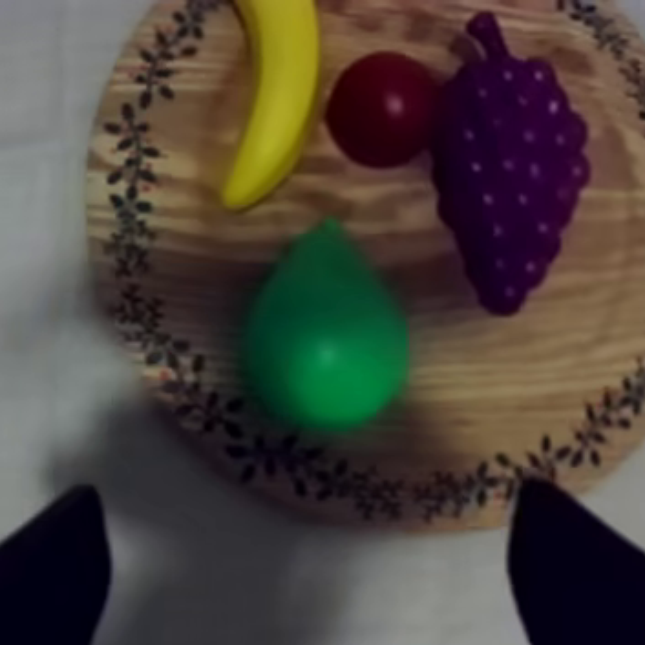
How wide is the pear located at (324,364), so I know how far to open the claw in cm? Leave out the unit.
5.9
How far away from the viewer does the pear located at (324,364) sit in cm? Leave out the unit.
24.1
